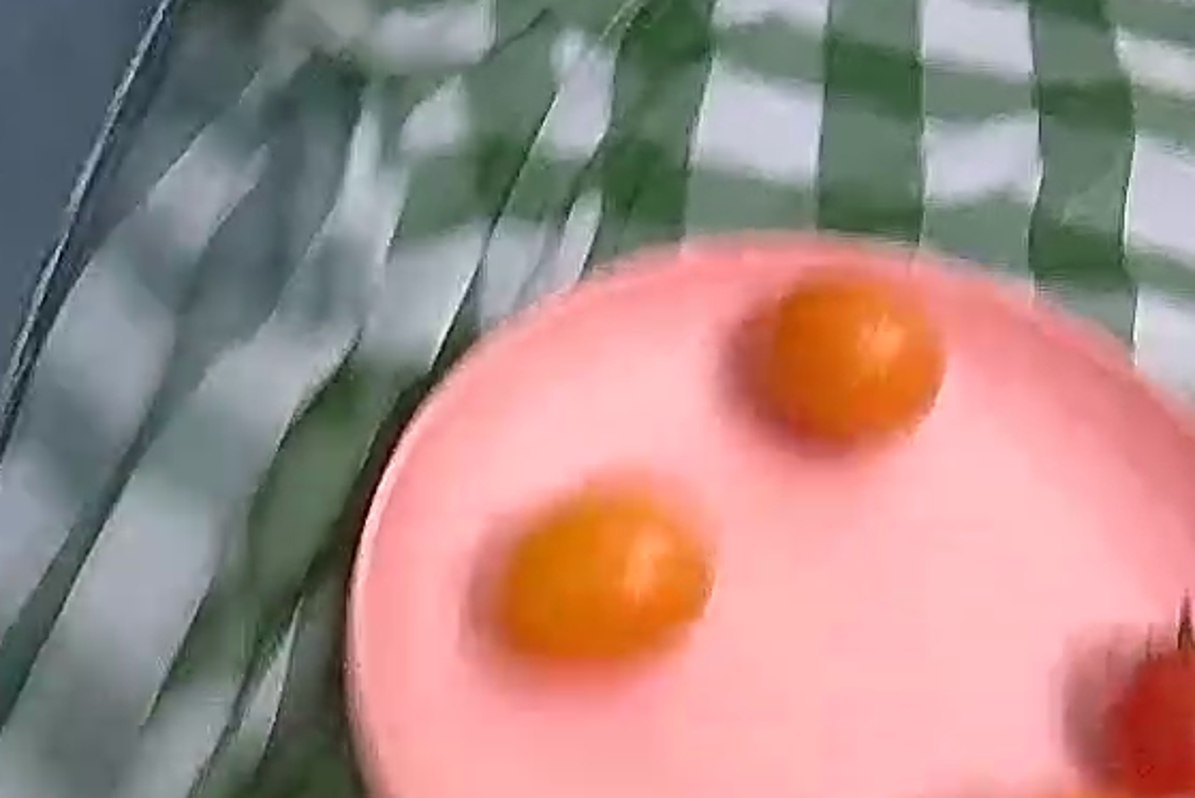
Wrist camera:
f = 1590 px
Edge to edge, how wide is the orange located at x=608, y=574?
Approx. 41 mm

Between the orange located at x=608, y=574 and the red tomato located at x=1176, y=730, how far is it?
Approx. 115 mm

What depth would a depth sensor at the camera report for the orange located at x=608, y=574?
Approx. 293 mm

